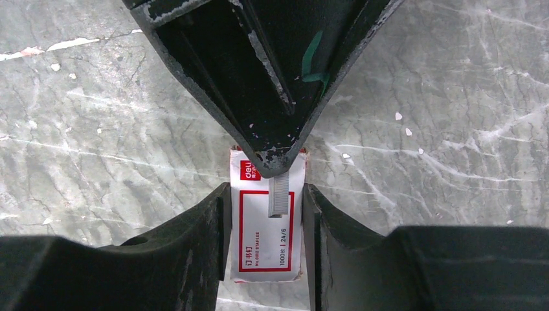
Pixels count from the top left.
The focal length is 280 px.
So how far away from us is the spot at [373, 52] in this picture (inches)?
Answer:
5.7 inches
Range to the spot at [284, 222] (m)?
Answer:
0.141 meters
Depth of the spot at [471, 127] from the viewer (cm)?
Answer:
15.6 centimeters
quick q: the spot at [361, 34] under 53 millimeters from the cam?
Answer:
No
